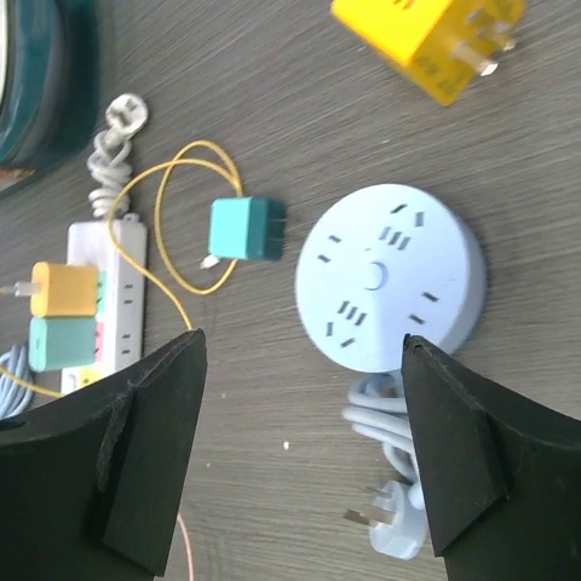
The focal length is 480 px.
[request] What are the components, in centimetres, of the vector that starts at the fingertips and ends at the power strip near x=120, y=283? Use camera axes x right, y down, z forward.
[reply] (-15.2, -2.3, 23.7)
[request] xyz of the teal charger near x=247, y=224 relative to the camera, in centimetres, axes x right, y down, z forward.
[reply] (-4.0, -4.2, 30.4)
